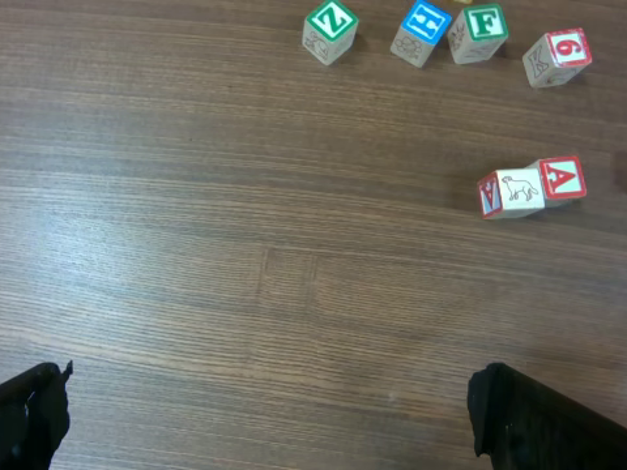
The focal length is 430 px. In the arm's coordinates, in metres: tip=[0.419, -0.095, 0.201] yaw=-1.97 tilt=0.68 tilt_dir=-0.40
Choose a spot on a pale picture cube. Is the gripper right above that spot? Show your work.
Pale picture cube: at (427, 20)
Spot straight below the gripper: (273, 348)
Offset right in the picture ≈ 0.114 m
Offset up in the picture ≈ 0.245 m
Picture right, in the arm's axes = (cos(yaw), sin(yaw)) = (cos(-1.97), sin(-1.97)) = (-0.389, -0.921)
Picture up, in the arm's axes = (-sin(yaw), cos(yaw)) = (0.921, -0.389)
Move = offset right * picture right + offset up * picture up = 0.114 * (-0.389, -0.921) + 0.245 * (0.921, -0.389) = (0.181, -0.200) m
Target = tip + move = (0.419, -0.095) + (0.181, -0.200) = (0.600, -0.295) m
Length of the move = sqrt(0.181^2 + (-0.200)^2) = 0.270 m
Lined up (within 0.02 m)? 0.270 >= 0.02, so no
